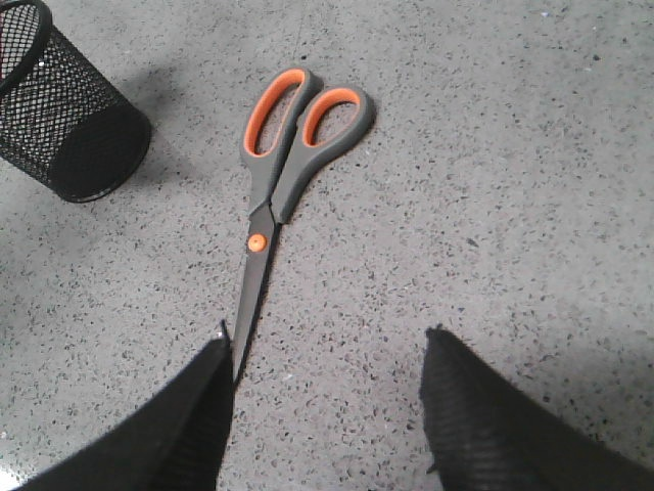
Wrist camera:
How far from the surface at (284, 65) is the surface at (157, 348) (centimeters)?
About 20.0 cm.
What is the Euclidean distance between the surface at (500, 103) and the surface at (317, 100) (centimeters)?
About 10.4 cm.
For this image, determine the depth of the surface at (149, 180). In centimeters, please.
About 33.3 cm.
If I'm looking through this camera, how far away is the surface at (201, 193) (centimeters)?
About 31.3 cm.
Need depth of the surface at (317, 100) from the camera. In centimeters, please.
About 30.0 cm.
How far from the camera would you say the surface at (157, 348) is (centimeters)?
About 27.0 cm.
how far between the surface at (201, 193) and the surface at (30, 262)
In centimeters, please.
About 12.8 cm.
